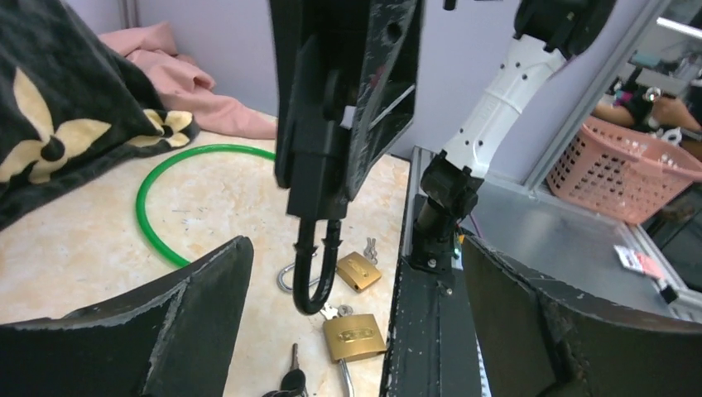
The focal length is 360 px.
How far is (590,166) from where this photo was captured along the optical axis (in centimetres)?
79.6

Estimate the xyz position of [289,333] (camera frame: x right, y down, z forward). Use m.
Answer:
(-0.080, 0.160, 0.421)

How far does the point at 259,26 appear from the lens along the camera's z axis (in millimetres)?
791

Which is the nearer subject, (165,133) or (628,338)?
(628,338)

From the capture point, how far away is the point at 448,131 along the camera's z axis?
85.0 cm

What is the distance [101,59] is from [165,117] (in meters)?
0.136

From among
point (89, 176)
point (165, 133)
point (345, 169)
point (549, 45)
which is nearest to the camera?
point (345, 169)

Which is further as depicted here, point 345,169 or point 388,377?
point 388,377

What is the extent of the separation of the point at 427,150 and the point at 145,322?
33.77 inches

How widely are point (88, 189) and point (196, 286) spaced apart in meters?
0.531

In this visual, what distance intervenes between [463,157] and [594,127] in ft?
2.017

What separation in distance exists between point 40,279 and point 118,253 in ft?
0.248

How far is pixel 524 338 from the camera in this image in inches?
3.58

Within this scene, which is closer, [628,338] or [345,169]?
[628,338]

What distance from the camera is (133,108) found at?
548 mm

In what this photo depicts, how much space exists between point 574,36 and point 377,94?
39.3 centimetres

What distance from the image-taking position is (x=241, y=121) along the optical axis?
72.5 centimetres

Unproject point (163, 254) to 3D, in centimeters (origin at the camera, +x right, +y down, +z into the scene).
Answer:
(-24.6, 7.1, 45.2)

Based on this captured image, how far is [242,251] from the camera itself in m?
0.132

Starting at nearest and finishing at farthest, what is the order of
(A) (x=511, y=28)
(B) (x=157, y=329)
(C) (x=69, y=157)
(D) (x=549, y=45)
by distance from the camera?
(B) (x=157, y=329) < (D) (x=549, y=45) < (C) (x=69, y=157) < (A) (x=511, y=28)

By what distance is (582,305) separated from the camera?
0.073 metres

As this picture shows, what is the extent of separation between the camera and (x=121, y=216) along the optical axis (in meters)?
0.487

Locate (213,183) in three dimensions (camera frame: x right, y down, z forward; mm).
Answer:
(-235, -25, 588)
